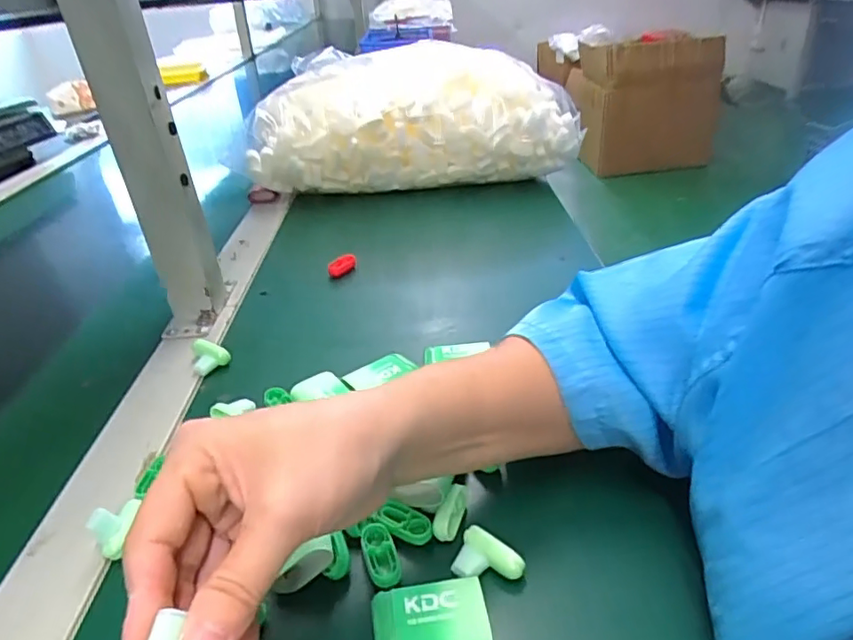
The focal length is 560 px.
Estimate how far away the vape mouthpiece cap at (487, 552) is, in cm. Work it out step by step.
Endpoints: (451, 565), (525, 565)
Physical span ≈ 3.7 cm
Span in pixels = 525 - 451 = 74 px
Distance from the camera = focal length · physical span / span in pixels = 560 · 3.7 / 74 = 28.0 cm
